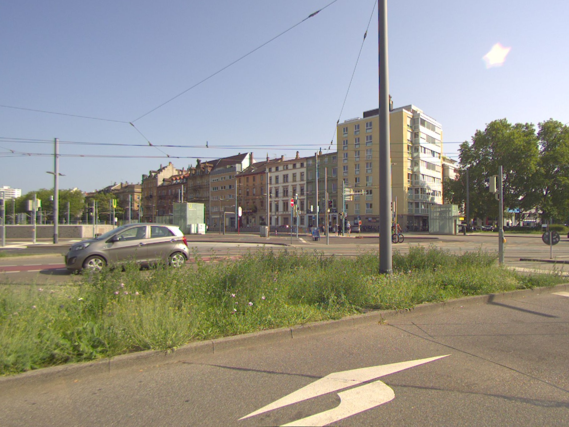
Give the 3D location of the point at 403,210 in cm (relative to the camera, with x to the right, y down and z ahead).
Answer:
(2330, -55, 6704)

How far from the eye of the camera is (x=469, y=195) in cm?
6259

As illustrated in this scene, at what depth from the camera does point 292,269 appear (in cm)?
780

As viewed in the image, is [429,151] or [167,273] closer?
[167,273]

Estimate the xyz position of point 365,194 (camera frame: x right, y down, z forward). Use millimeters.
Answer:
(16860, -3726, 71873)

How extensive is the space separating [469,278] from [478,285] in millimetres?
325

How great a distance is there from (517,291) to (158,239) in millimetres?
9879

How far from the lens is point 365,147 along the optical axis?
2868 inches

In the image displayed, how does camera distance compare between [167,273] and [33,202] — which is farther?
[33,202]

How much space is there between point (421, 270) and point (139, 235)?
9.37 metres

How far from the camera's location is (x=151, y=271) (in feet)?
21.3

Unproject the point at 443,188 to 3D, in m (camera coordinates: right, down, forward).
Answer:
(30.88, -4.59, 66.57)

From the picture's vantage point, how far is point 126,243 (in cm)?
1095

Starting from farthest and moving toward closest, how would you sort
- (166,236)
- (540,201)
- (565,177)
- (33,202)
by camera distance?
(565,177)
(540,201)
(33,202)
(166,236)

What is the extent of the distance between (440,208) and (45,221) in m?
49.5

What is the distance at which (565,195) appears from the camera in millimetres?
57456

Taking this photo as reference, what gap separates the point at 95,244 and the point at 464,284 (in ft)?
32.5

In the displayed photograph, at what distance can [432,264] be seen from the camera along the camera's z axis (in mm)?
9095

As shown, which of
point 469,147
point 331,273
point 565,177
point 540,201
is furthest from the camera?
point 469,147

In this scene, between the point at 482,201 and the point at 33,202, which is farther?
the point at 482,201

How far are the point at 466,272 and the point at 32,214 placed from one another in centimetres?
2953

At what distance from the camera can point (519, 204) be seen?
6860 cm

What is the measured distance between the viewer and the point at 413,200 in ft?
228
